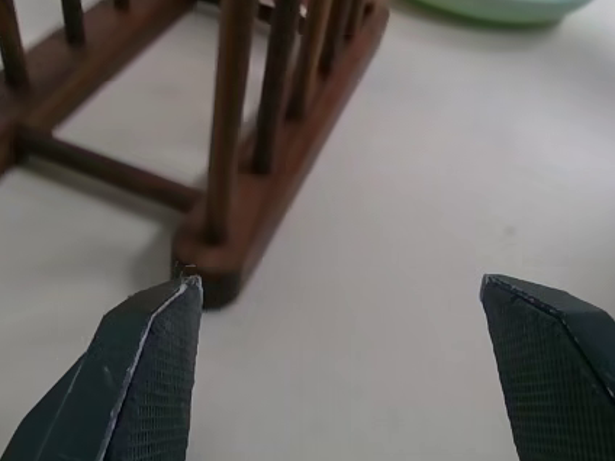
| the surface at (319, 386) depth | 16.6 cm |
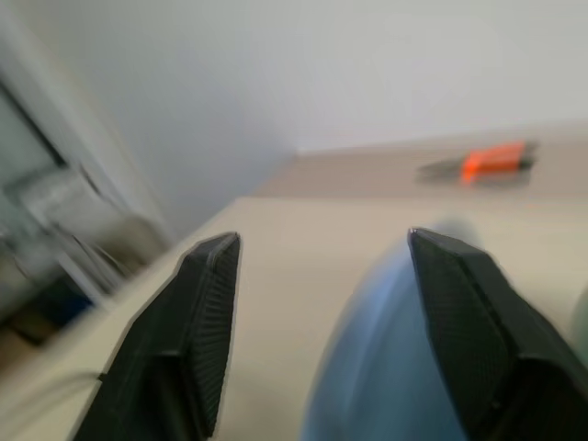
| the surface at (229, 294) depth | 8.4 cm |
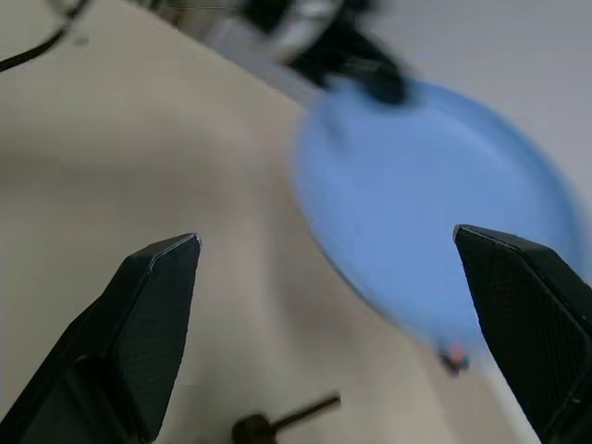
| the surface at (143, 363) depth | 6.7 cm |
